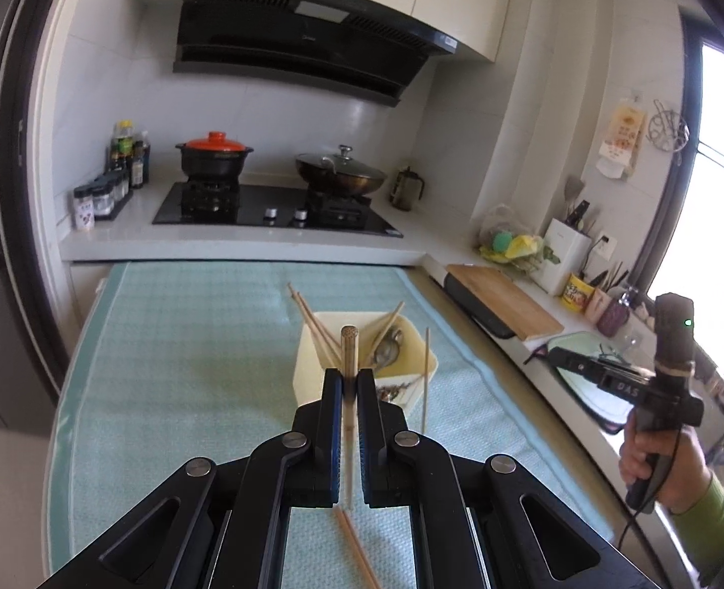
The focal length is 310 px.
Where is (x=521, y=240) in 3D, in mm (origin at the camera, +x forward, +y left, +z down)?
(902, -519, -176)

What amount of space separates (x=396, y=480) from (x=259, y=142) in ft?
4.072

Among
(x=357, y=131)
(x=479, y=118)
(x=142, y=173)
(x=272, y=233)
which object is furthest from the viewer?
(x=357, y=131)

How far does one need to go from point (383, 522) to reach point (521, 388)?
0.433 m

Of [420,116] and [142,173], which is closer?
[142,173]

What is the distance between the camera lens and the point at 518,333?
2.056 ft

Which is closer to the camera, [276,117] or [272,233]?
[272,233]

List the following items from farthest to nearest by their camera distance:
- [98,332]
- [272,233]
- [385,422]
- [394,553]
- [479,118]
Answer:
1. [479,118]
2. [272,233]
3. [98,332]
4. [394,553]
5. [385,422]

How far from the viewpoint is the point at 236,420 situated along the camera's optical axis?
1.207 feet

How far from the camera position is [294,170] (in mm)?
1184

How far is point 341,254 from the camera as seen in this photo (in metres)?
0.807

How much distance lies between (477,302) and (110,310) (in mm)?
808

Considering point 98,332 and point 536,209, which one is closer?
point 98,332

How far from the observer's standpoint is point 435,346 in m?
0.632

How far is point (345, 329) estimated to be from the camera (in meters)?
0.142

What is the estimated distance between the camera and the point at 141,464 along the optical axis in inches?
10.24

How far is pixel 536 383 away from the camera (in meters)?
0.567

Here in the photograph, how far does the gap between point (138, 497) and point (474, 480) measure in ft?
1.208

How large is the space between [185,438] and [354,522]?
9.19 inches

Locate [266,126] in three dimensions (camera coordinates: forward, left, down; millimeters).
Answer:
(1027, 360, -648)

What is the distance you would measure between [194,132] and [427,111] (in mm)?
980

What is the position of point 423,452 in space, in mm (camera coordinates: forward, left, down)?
(72, -16, 40)

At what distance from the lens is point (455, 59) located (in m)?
0.959
